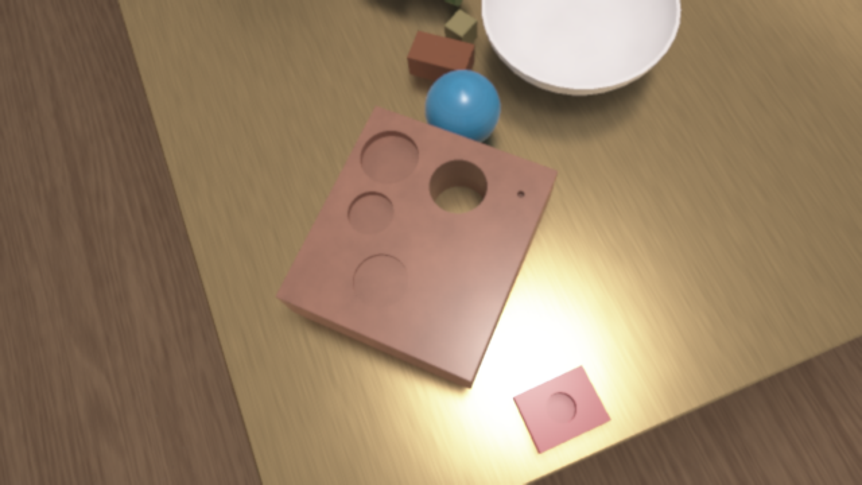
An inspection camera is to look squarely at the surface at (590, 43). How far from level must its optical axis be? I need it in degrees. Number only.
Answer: 90
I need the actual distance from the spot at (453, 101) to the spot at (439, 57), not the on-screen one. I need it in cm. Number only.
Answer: 8.2
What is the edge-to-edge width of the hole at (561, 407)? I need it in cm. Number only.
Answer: 2.4
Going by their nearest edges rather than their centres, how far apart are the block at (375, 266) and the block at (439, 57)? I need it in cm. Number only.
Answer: 7.2
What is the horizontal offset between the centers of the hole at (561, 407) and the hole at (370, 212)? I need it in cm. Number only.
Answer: 21.7
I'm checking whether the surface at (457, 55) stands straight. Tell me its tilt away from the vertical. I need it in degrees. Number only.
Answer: 90
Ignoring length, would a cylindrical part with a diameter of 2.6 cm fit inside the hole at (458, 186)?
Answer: yes
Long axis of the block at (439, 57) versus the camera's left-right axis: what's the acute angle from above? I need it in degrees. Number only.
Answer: 19
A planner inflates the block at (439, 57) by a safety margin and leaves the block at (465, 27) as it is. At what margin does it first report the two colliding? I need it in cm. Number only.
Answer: 0.5
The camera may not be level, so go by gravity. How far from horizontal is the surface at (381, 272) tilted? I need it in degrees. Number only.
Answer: 0
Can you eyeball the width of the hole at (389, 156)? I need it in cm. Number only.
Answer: 5.1
